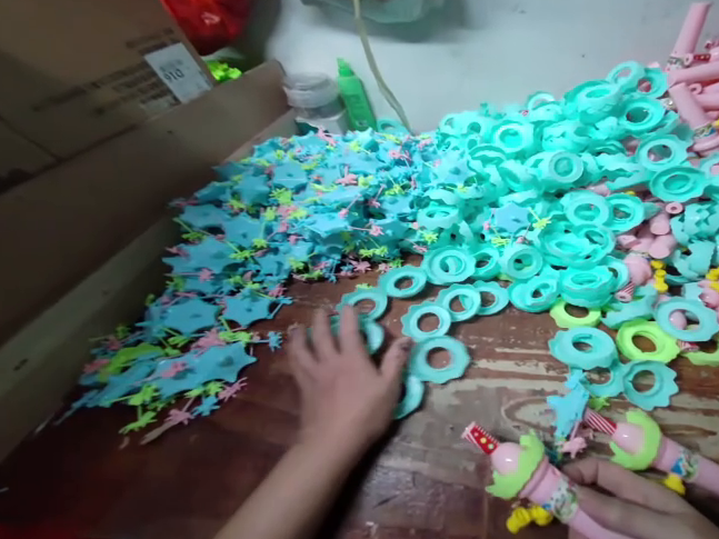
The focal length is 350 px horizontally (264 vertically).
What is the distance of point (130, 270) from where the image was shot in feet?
1.666

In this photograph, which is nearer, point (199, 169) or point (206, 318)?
point (206, 318)

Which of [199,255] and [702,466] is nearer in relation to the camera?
[702,466]

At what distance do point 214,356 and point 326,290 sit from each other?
14.0 centimetres

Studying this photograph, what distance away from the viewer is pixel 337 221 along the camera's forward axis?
0.398 m

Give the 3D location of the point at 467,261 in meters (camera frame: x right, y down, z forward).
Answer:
(0.131, -0.011, 0.414)

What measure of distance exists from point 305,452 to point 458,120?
564mm

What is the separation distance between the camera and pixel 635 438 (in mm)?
251

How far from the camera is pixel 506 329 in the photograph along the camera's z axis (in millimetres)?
385

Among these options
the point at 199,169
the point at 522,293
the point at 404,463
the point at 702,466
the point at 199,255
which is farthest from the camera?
the point at 199,169

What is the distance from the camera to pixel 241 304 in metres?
0.482

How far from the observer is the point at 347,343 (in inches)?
15.12

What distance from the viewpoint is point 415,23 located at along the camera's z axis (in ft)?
1.619

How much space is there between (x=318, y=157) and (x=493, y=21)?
0.394m

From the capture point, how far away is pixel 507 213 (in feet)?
1.256

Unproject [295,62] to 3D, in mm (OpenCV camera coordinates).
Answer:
(-112, -499, 647)

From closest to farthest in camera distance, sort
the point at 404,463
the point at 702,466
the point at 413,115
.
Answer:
the point at 702,466, the point at 404,463, the point at 413,115

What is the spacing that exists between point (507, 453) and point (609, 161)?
41.8 centimetres

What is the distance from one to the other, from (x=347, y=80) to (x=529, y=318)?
2.088 ft

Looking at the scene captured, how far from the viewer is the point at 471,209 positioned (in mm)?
449

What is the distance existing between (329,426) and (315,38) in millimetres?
747

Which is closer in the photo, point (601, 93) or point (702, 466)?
point (702, 466)

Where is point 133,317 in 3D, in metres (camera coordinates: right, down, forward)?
(-0.250, 0.071, 0.542)
